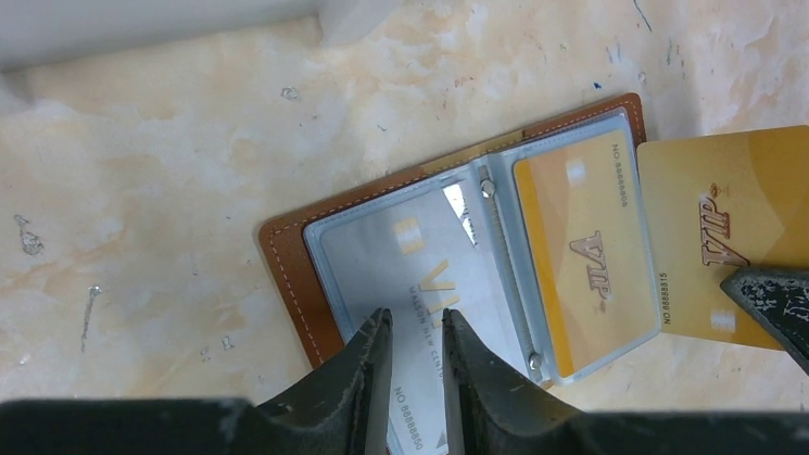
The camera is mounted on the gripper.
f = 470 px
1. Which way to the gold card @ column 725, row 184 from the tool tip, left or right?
right
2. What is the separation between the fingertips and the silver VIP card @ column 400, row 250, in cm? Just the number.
2.4
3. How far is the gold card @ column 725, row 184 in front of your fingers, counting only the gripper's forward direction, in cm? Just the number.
4.8
